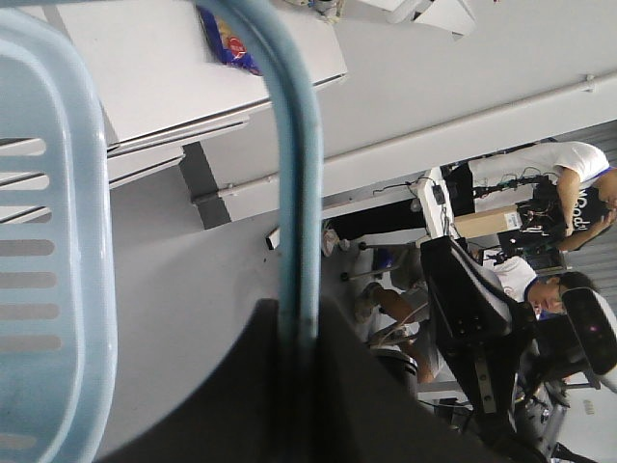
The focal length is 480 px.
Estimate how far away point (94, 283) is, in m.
0.255
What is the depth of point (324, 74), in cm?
107.3
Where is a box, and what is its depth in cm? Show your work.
Pixel: (496, 221)
Edge pixels: (485, 211), (490, 234)
Size in pixels = √((490 − 485)² + (234 − 211)²) = 24 px
Physical size ≈ 10.5 cm
Distance = focal length × physical size / size in pixels = 480 × 10.5 / 24 = 210.0 cm
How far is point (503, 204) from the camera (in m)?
2.113
